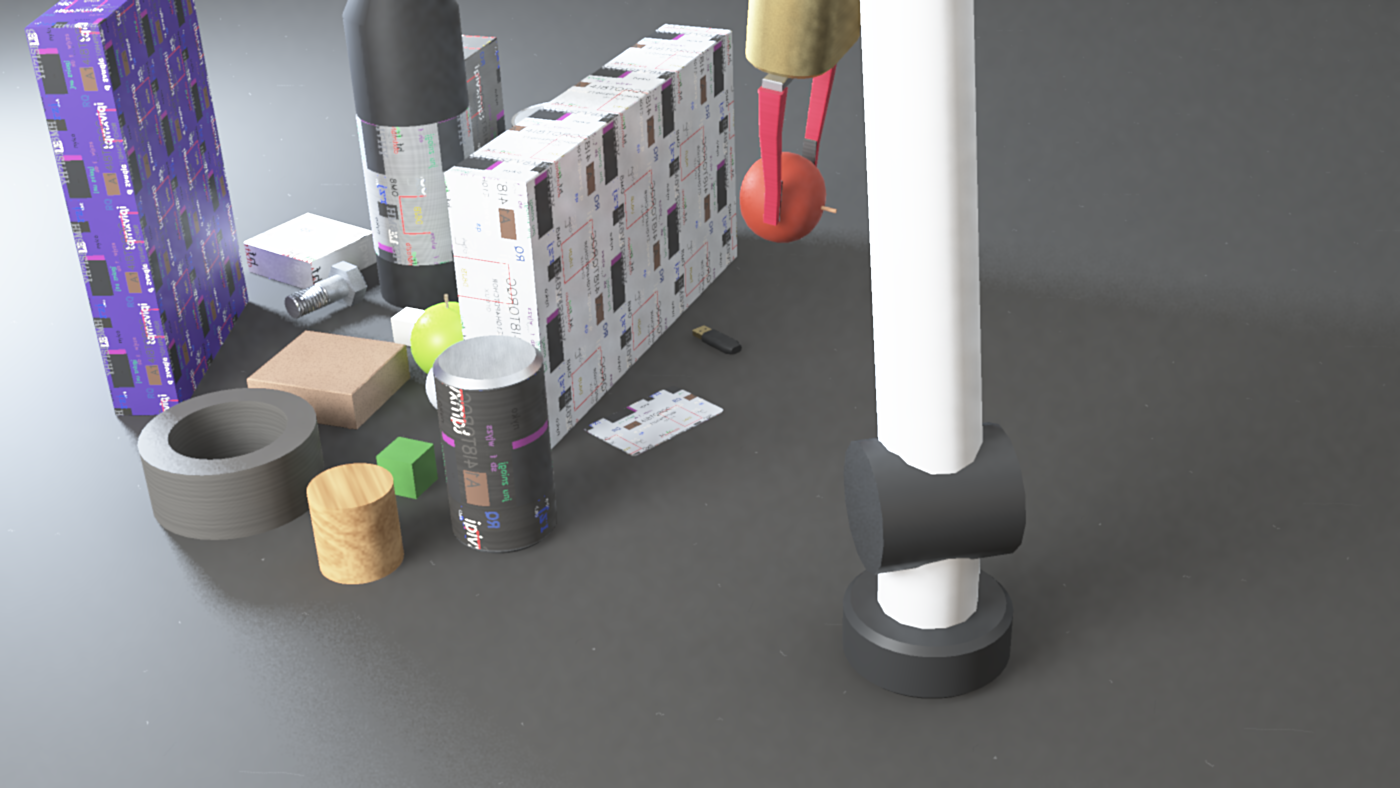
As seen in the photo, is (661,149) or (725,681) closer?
(725,681)

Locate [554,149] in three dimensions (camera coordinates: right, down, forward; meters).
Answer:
(-0.095, -0.160, 1.072)

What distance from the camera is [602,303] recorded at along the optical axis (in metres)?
1.156

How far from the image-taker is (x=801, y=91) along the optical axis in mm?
1768

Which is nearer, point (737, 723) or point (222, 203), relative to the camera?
point (737, 723)

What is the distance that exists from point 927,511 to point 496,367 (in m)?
0.282

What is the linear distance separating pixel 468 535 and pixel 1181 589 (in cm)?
42.8

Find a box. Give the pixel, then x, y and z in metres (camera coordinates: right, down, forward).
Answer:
[308, 250], at (-0.326, -0.119, 1.361)

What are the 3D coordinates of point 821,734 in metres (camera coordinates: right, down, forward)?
(0.063, 0.178, 0.855)

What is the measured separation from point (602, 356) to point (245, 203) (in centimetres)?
53.1

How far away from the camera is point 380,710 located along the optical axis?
0.883m

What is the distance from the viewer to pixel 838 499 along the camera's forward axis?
1.053 m

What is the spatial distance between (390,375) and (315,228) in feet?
0.892

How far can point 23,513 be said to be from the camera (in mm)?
1069

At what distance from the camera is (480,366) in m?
0.967

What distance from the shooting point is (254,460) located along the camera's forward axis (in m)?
1.025

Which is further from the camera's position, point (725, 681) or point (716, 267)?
point (716, 267)

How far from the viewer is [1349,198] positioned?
4.791 feet

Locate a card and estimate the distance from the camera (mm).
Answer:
(653,420), 1148 mm
